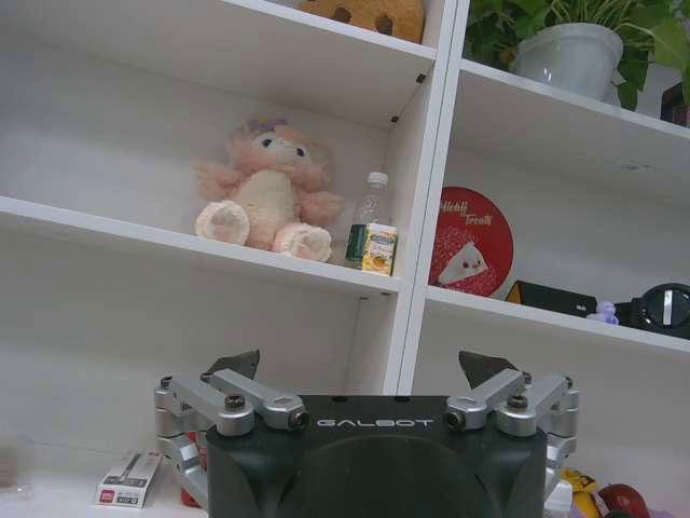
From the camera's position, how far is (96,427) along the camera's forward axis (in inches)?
27.30

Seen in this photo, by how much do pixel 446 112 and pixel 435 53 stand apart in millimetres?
93

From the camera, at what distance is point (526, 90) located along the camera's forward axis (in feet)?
2.097

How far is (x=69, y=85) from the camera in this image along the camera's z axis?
29.60 inches

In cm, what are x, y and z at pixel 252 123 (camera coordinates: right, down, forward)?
(-15.4, -24.6, 74.3)

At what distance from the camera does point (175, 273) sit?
74.5 cm

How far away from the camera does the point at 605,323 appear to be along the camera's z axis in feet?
2.020

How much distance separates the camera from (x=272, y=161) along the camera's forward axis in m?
0.689

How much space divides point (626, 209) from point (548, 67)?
0.422 metres

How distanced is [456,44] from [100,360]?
2.504 ft

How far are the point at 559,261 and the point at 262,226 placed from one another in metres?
0.628

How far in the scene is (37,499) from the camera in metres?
0.509

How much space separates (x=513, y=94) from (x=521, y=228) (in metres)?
0.310

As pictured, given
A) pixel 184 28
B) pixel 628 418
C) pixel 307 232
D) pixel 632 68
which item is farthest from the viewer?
pixel 628 418

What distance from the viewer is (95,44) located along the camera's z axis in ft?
2.380

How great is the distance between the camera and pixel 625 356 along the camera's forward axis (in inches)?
34.66

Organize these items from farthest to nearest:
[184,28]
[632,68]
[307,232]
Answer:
[632,68] → [184,28] → [307,232]

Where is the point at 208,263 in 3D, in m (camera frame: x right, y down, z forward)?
(-0.199, 0.002, 0.640)

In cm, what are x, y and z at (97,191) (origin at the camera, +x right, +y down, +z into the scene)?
(-42.9, -12.6, 74.0)

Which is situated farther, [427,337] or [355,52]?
[427,337]

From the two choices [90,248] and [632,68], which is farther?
[632,68]

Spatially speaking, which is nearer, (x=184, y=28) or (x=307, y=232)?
(x=307, y=232)

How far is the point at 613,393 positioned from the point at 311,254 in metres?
0.725
